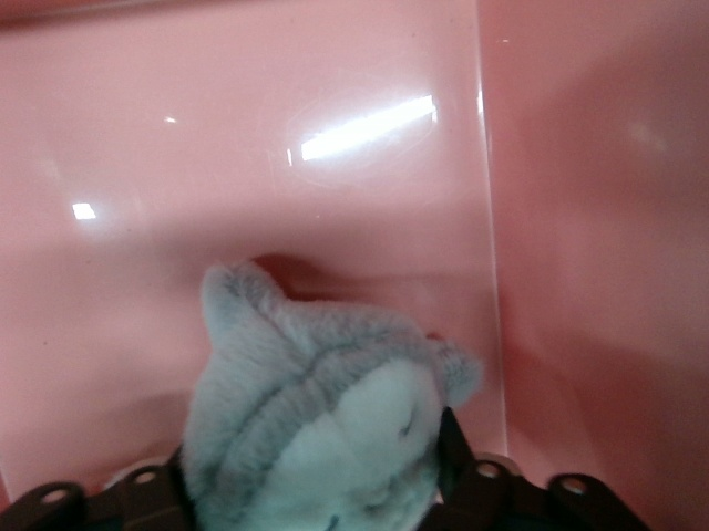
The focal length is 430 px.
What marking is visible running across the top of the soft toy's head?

A darker grey line runs across the fur on the top of the head.

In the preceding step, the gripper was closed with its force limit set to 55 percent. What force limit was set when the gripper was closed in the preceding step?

55 percent

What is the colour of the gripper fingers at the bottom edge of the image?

Black

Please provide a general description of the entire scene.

A grey and white plush toy is positioned between the black fingers of a gripper at the bottom of the view. Behind it are the smooth, glossy pinkish-red surfaces of what appears to be a container, with bright light reflected on them.

